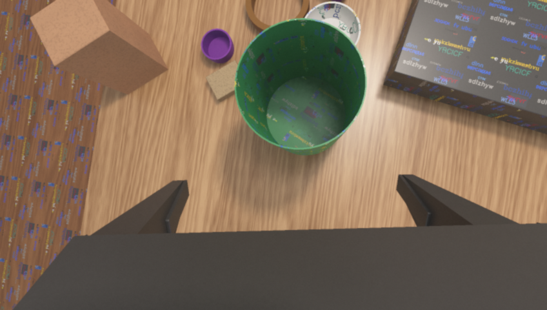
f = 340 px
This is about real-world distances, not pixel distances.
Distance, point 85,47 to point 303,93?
approx. 11.2 inches
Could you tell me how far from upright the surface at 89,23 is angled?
approx. 90 degrees
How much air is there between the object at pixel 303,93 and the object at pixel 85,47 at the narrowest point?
approx. 6.6 inches
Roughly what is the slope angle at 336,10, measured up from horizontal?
approx. 70 degrees
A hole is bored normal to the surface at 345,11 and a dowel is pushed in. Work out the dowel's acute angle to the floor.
approx. 17 degrees
